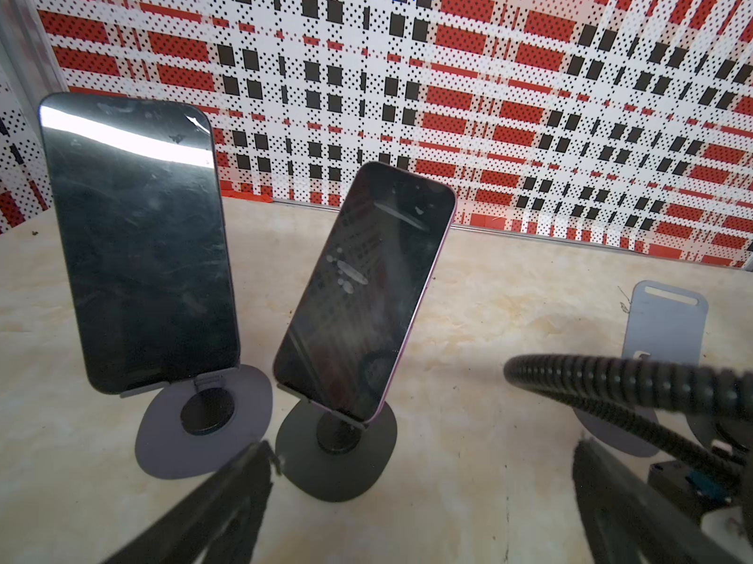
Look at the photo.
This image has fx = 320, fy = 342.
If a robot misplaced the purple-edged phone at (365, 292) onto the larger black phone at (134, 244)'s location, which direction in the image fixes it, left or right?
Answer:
Right
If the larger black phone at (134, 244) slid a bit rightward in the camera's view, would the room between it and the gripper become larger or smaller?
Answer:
Smaller
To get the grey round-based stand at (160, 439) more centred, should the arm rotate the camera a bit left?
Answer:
Yes
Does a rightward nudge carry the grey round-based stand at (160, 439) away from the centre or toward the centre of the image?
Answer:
Toward the centre
